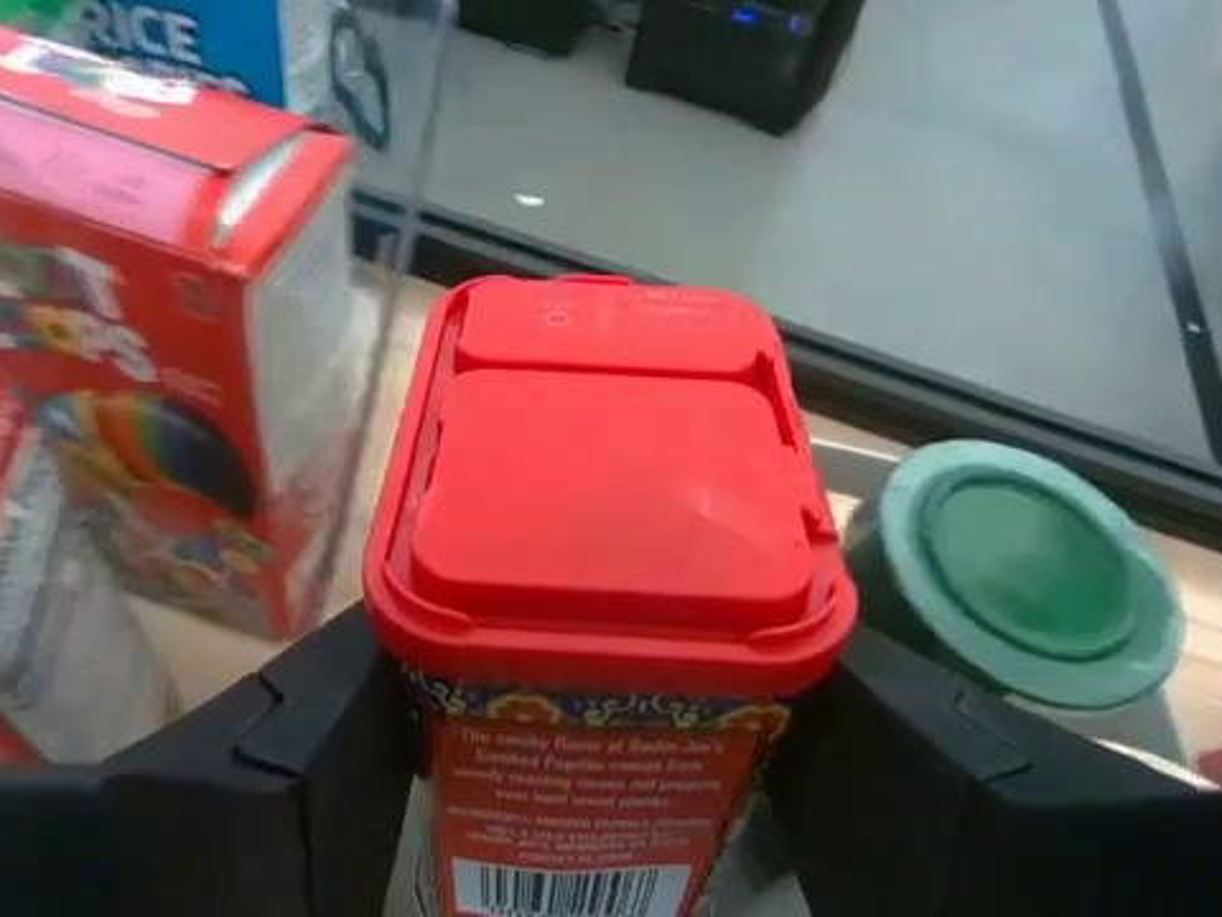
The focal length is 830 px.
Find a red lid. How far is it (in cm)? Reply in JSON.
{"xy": [604, 559], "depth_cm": 7.8}
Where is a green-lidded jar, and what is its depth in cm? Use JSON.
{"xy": [1004, 564], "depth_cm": 12.4}
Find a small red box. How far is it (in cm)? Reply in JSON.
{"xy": [87, 207], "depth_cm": 12.3}
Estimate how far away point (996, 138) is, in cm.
237.1
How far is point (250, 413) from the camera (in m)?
0.145
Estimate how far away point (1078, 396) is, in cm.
172.6
